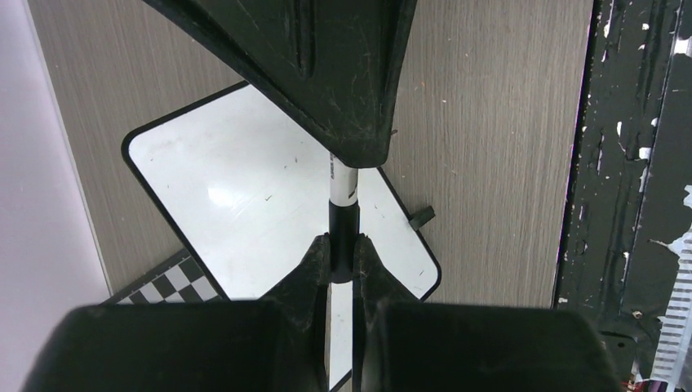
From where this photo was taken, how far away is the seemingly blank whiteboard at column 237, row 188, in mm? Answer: 324 mm
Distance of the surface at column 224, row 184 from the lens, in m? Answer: 0.319 m
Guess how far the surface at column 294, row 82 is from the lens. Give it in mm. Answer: 87 mm
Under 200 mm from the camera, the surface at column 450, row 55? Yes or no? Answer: No
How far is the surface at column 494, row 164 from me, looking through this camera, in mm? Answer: 382 mm
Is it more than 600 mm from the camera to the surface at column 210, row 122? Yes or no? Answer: No
